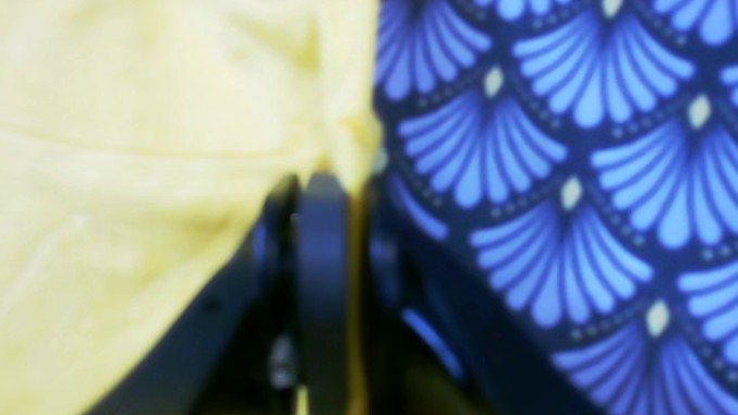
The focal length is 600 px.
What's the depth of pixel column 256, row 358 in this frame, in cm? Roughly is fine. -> 8
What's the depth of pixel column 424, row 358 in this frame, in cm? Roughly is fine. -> 8
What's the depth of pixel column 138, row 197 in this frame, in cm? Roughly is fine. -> 13
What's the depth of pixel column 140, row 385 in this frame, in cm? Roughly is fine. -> 7
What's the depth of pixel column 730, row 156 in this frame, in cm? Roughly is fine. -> 11
